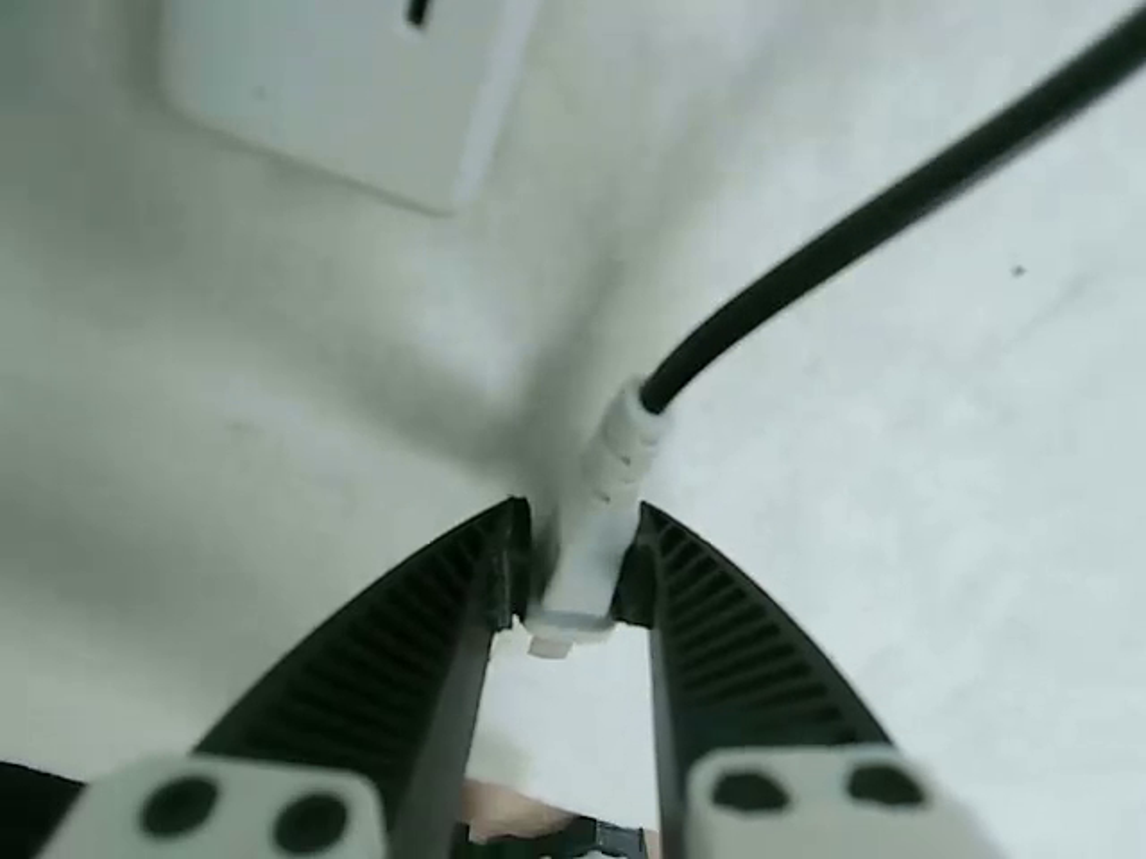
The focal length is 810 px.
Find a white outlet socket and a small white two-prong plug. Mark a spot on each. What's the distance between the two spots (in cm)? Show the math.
White outlet socket: pixel (342, 92), depth ≈ 7.0 cm
Small white two-prong plug: pixel (600, 473), depth ≈ 10.7 cm
Offset across the image ≈ 4.2 cm
Depth offset = 10.7 − 7.0 = 3.7 cm
Distance = √(offset across the image² + depth offset²) = √(4.2² + 3.7²) = 5.6 cm
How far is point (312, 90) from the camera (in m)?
0.070
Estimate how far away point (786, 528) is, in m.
0.128
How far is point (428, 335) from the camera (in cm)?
10.9
